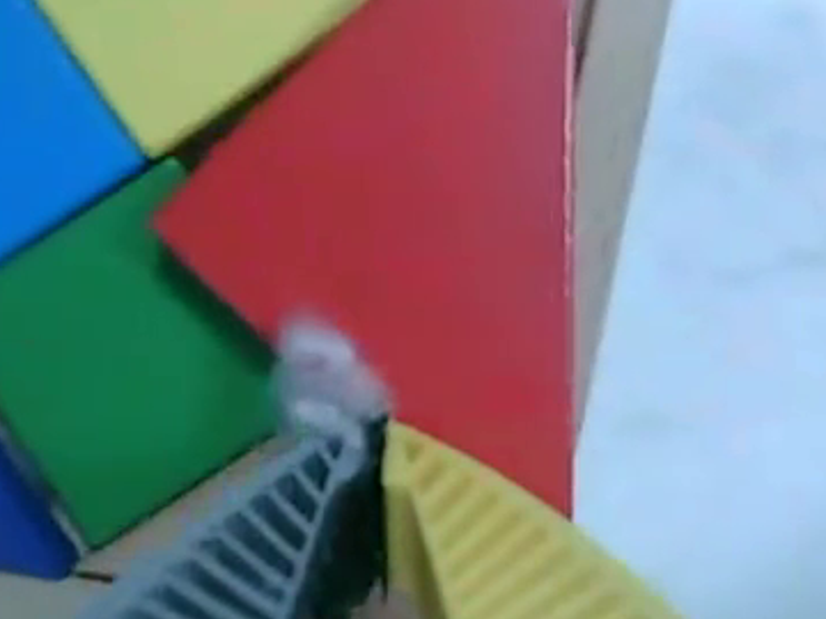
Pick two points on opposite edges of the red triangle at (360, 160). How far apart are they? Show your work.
True size: about 4.2 cm
Edges: (203, 160), (570, 161)
Size in the image = sqrt((570 - 203)^2 + (161 - 160)^2) = 367 px
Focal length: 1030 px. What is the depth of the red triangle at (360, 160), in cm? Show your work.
Depth = focal length * true size / size in the image = 1030 * 4.2 / 367 = 11.8 cm
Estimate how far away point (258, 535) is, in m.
0.100
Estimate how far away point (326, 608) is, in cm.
10.0
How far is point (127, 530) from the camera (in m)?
0.127
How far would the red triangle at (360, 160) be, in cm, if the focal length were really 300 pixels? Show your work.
Depth = focal length * true size / size in the image = 300 * 4.2 / 367 = 3.4 cm
